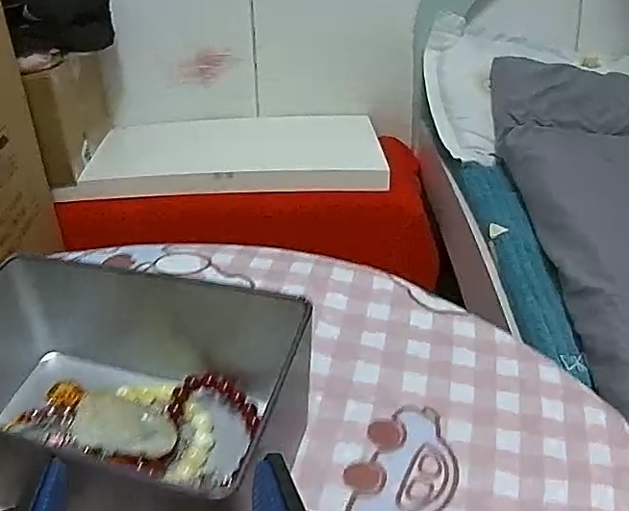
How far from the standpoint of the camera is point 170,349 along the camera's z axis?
0.853 ft

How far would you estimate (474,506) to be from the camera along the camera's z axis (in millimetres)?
226

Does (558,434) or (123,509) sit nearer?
(123,509)

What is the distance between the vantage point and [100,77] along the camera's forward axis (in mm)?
1302

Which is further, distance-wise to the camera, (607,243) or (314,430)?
(607,243)

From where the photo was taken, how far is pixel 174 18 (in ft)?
4.162

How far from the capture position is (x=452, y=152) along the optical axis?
3.753 ft

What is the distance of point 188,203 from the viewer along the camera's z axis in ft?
3.722

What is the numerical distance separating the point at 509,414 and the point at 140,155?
3.675 ft

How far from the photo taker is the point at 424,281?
125.9 centimetres

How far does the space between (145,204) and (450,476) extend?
0.990 meters

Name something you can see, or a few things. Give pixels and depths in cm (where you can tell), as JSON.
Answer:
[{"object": "white board", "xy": [239, 153], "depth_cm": 123.3}, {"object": "red bead bracelet", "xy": [223, 389]}, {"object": "silver metal tin", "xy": [274, 406], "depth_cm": 18.3}, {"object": "pink checked cloth", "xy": [495, 424], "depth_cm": 26.3}, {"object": "pale bead bracelet", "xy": [201, 450]}]

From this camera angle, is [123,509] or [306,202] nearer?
[123,509]

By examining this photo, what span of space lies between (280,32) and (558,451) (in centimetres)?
122.4

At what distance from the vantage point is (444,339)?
0.310m

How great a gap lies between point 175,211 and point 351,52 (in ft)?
1.865

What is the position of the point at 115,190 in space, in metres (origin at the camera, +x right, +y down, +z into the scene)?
(-0.396, -0.137, 1.153)

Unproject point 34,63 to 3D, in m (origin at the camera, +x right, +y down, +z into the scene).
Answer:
(-0.506, -0.379, 0.997)
